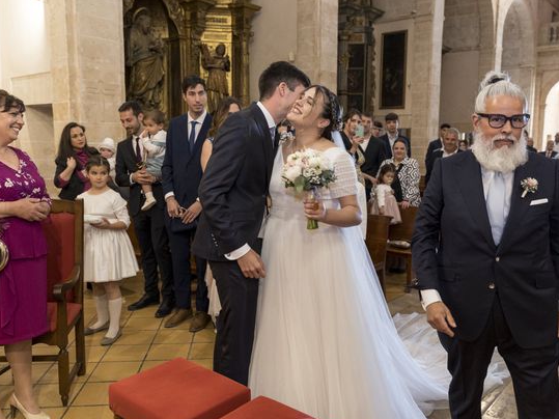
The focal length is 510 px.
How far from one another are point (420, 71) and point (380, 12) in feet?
5.98

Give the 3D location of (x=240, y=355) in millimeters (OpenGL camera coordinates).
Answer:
(-196, -727, -2528)

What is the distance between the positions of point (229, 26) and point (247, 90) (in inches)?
48.8

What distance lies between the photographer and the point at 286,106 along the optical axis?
8.53 feet

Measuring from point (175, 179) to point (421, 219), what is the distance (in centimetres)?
266

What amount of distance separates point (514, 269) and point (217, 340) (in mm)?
1466

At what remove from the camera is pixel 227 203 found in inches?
97.2

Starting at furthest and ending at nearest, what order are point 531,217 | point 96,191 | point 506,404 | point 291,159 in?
point 96,191 → point 506,404 → point 291,159 → point 531,217

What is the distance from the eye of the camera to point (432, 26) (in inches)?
463

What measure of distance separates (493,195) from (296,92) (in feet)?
3.65

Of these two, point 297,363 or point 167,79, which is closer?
point 297,363

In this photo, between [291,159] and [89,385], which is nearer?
[291,159]

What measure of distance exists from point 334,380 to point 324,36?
730 cm

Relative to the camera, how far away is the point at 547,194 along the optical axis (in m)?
1.93

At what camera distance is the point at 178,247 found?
4404 millimetres

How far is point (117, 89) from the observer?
19.6ft

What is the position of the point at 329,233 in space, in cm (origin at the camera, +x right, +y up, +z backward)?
(26, -13, -261)

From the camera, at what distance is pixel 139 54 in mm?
8756

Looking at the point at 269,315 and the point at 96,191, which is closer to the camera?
the point at 269,315

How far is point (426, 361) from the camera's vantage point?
356cm

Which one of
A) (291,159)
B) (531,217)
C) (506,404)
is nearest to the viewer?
(531,217)

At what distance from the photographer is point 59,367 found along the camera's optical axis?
121 inches

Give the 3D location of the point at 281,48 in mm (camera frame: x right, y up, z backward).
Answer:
(41, 3004, -9438)
